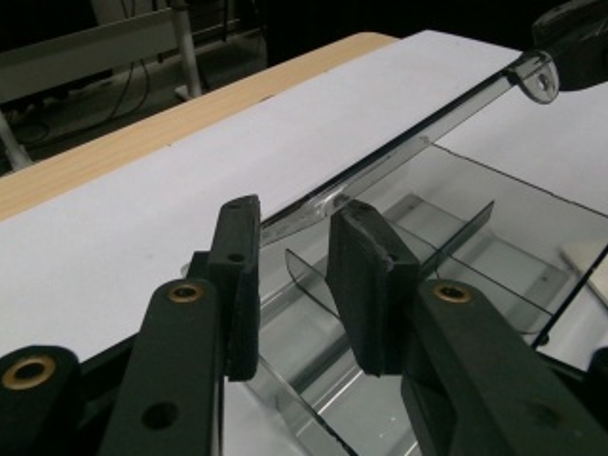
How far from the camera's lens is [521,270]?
0.255 metres

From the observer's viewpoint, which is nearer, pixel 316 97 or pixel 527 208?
pixel 527 208

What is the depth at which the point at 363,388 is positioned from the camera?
0.652 feet

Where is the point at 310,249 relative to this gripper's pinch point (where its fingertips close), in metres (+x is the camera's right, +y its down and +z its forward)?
(0.005, 0.006, 0.151)

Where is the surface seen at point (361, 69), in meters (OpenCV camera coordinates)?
(0.063, -0.177, 0.466)

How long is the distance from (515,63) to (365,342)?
16.2 centimetres

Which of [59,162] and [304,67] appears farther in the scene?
[304,67]

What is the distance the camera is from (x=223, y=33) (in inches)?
87.29

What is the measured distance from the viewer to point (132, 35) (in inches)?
54.80

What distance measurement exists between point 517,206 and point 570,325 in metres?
0.070

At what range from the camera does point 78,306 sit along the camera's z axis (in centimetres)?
23.0

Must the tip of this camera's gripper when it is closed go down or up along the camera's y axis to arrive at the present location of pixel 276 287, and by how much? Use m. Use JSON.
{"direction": "down", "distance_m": 0.028}

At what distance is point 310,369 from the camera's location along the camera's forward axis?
0.665 ft

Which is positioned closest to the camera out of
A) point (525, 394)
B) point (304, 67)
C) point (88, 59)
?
point (525, 394)

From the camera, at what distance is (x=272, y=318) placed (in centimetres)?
22.6

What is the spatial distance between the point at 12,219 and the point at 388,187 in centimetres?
27.9

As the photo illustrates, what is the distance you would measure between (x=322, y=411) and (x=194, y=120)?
0.335m

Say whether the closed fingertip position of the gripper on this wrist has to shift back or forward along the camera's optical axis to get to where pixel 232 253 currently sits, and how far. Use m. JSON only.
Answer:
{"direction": "back", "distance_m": 0.034}

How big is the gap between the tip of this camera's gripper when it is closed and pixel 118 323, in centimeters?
15.6

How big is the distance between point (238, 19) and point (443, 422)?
2.524m

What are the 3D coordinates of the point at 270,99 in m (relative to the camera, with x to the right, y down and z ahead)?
(-0.034, -0.129, 0.413)

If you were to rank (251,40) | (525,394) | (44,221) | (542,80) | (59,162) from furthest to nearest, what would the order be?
(251,40), (59,162), (44,221), (542,80), (525,394)

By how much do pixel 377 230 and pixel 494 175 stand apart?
0.190m

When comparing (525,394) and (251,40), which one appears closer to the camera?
(525,394)

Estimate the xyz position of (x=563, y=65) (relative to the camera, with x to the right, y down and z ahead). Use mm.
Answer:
(109, -69, 184)

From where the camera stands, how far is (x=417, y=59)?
485 millimetres

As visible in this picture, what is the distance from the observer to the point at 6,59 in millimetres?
1182
